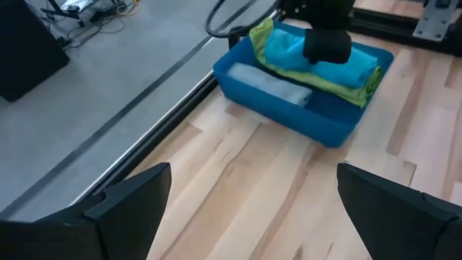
Q: If the turquoise towel at (350, 74) were slid straight up to the top edge of the photo, would it still be in the left half?
A: no
B: yes
A: A
Q: To move the turquoise towel at (350, 74) farther from the frame's centre, would a right or left pan of the camera help?
A: left
B: right
A: A
